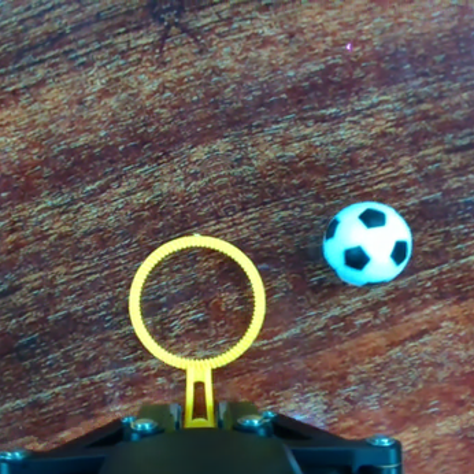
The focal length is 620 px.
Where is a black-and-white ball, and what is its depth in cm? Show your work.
Pixel: (369, 240)
Opposite edges: (323, 249), (411, 236)
Span in pixels = √((411 - 323)² + (249 - 236)²) = 89 px
True span ≈ 3.4 cm
Distance from the camera = focal length × true span / span in pixels = 620 × 3.4 / 89 = 23.7 cm
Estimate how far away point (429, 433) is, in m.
0.271
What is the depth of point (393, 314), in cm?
27.1
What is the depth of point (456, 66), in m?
0.271
